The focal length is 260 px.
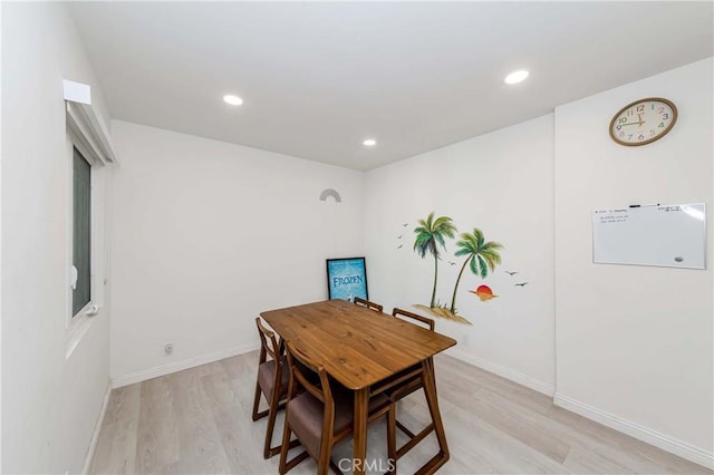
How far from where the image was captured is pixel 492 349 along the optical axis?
283 cm

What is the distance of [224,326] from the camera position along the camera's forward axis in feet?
10.3

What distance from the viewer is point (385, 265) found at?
4.16 meters

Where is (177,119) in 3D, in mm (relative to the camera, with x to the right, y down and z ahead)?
(-1739, -1143, 2516)

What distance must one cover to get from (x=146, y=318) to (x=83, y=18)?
2.49m

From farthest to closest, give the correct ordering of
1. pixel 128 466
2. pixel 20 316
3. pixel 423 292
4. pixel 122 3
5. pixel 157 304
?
pixel 423 292
pixel 157 304
pixel 128 466
pixel 122 3
pixel 20 316

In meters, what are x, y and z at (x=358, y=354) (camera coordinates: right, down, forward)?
(0.01, 0.72, 1.60)

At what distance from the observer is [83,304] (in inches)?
72.9

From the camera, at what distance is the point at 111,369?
8.14 feet

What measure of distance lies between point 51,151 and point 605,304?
351cm

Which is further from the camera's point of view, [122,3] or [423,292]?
[423,292]

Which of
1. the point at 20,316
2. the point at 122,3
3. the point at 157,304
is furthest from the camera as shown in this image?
the point at 157,304

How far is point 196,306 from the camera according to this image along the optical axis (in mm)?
2953

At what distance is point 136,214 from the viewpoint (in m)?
2.61

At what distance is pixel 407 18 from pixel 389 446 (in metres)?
2.41

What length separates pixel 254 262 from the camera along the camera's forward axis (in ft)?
11.0

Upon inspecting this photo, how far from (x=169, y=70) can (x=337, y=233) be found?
111 inches

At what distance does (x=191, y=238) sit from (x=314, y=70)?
226cm

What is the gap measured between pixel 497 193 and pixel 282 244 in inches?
107

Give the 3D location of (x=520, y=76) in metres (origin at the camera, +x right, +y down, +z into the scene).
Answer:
(1.17, -1.15, 1.85)

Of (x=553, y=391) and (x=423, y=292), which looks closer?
(x=553, y=391)

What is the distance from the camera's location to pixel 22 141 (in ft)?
2.85

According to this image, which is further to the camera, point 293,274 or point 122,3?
point 293,274
